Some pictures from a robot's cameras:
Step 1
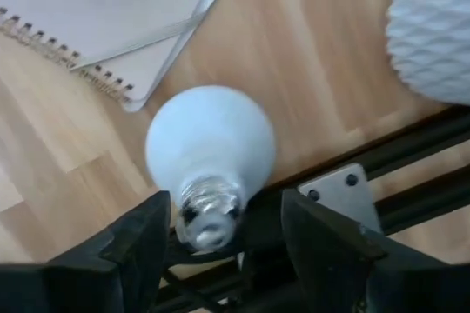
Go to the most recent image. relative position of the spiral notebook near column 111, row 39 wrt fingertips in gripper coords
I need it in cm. Left: 7.0 centimetres, up: 6.2 centimetres and forward: 11.1 centimetres.
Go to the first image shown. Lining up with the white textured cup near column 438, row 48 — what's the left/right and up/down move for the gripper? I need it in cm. Right: 12.8 centimetres and up: 5.6 centimetres.
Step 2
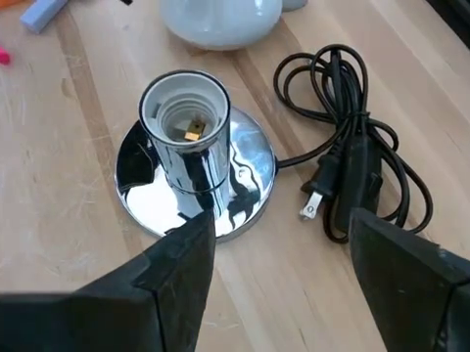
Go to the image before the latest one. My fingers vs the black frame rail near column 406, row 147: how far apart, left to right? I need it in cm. Right: 13.7 centimetres.
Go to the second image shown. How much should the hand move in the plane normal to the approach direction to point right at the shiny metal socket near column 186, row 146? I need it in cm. Left: 3.8 centimetres and up: 1.9 centimetres.
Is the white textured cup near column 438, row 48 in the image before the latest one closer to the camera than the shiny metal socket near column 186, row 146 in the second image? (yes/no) No.
